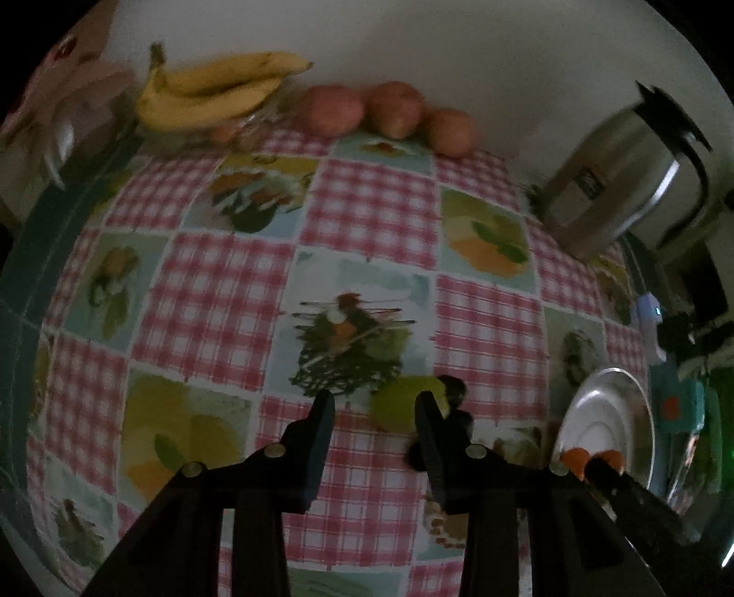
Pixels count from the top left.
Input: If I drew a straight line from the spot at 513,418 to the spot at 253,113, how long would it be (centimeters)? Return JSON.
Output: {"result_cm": 39.3}
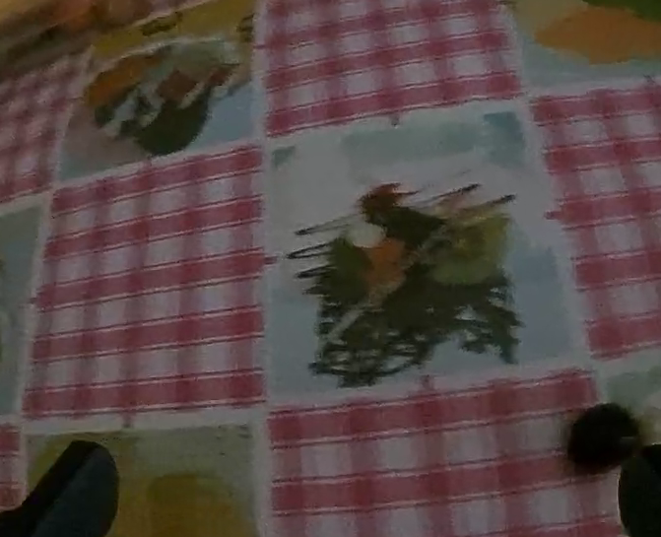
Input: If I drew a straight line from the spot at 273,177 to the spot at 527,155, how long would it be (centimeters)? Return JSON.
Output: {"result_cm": 11.3}
